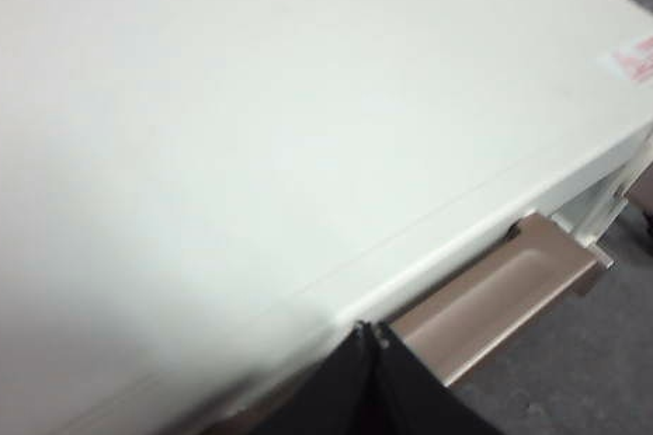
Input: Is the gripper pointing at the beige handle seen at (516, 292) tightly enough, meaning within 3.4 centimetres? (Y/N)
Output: N
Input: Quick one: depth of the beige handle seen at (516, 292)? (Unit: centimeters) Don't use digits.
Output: nineteen centimetres
